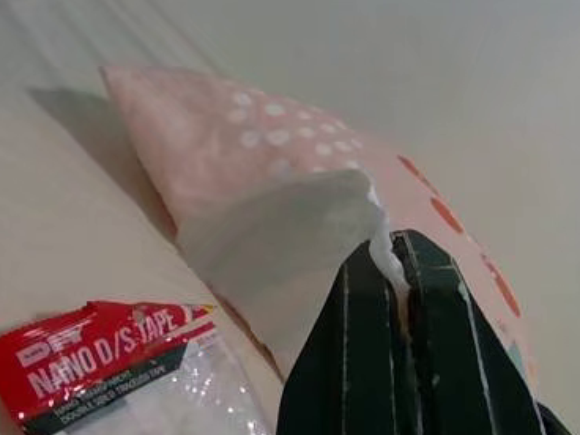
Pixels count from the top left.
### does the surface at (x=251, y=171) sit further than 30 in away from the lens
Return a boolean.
false

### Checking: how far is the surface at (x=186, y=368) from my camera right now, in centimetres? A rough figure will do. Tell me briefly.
The z-distance from the camera to the surface at (x=186, y=368) is 37 cm.

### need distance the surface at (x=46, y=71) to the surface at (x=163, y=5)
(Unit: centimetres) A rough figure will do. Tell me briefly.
Taking depth into account, the surface at (x=46, y=71) and the surface at (x=163, y=5) are 48 cm apart.

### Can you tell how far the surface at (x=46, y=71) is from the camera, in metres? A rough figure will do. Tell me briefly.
Along the camera's viewing axis, the surface at (x=46, y=71) is 0.57 m out.

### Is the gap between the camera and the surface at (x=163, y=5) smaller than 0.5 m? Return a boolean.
false

